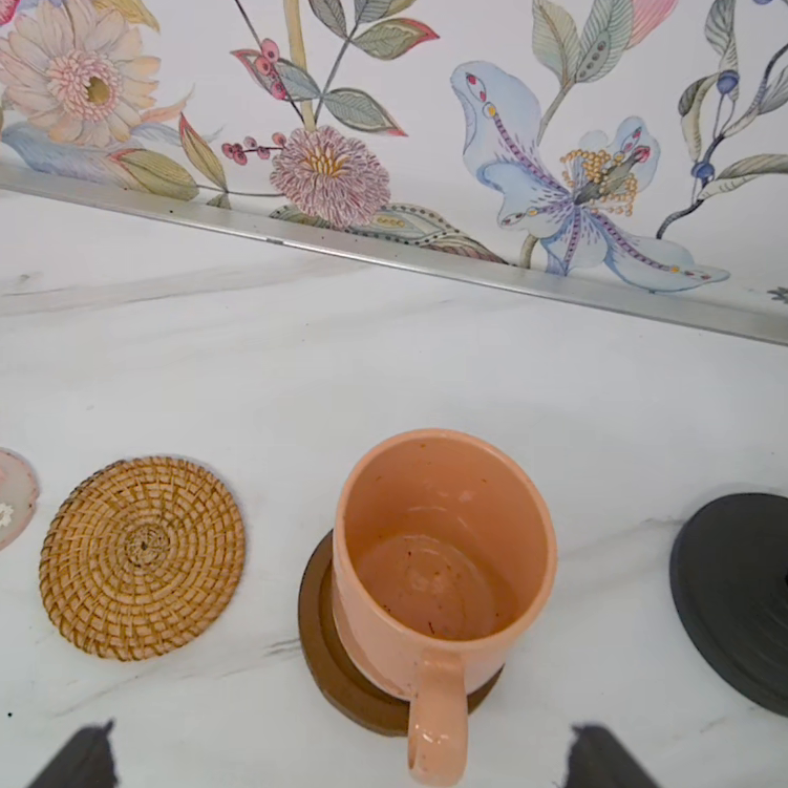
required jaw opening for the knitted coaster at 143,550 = 10.8 cm
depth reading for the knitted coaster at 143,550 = 38.0 cm
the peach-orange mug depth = 35.4 cm
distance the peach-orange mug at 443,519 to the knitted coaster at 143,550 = 16.2 cm
